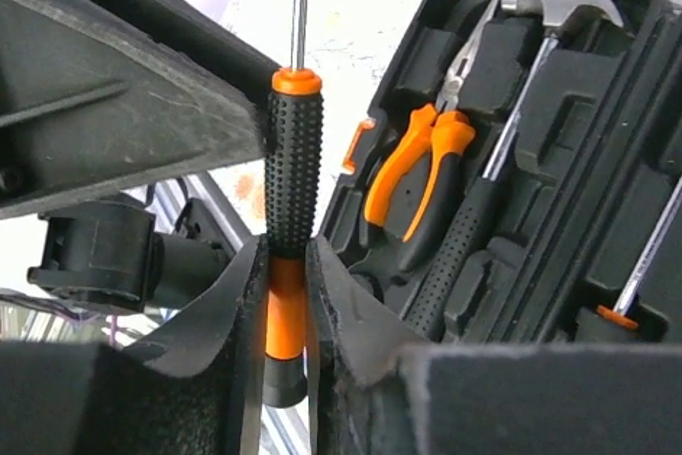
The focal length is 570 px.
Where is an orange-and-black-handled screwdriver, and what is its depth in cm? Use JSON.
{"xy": [296, 103], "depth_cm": 12.4}
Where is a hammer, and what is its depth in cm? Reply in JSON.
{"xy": [566, 5], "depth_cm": 27.1}
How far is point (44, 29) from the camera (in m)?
0.130
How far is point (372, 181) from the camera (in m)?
0.346
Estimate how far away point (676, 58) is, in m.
0.221
